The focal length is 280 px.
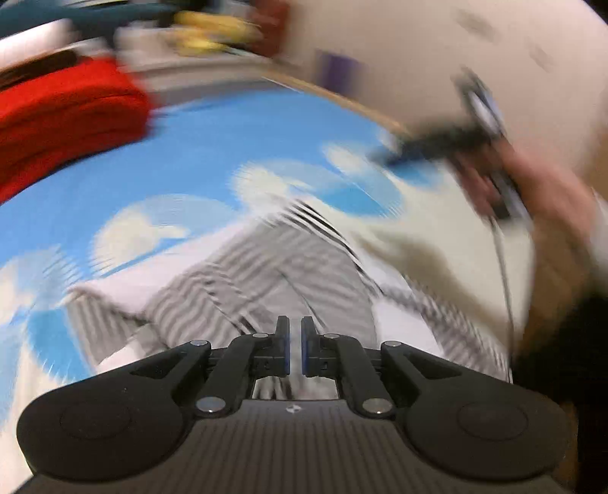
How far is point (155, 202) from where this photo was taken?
488mm

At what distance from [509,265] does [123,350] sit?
2.555ft

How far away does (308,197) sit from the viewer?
57.1 centimetres

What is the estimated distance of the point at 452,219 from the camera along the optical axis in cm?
63.2

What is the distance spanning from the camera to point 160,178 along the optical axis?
0.541 metres

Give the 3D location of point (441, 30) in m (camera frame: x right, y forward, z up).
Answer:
(0.669, 0.873, 1.038)

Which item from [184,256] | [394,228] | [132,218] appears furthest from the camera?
[394,228]

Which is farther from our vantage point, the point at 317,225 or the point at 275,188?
the point at 275,188

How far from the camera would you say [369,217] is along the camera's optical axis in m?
0.566

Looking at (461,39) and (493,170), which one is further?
(461,39)

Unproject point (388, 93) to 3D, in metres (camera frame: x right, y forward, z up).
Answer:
(0.466, 1.239, 0.828)

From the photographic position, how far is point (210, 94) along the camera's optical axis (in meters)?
0.980

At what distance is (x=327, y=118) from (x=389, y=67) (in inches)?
23.70

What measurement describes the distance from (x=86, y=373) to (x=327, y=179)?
23.85 inches

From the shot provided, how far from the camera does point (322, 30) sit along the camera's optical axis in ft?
3.915

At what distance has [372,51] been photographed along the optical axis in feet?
3.817

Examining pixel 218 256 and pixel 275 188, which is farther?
pixel 275 188

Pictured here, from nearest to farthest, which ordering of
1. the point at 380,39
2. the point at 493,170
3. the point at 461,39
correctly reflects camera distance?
the point at 493,170 → the point at 461,39 → the point at 380,39

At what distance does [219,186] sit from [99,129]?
382 mm

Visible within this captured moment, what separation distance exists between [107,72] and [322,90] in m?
0.952

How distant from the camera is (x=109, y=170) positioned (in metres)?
0.536

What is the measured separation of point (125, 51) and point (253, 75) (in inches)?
27.22

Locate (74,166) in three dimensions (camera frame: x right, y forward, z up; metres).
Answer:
(-0.570, 0.526, 0.221)
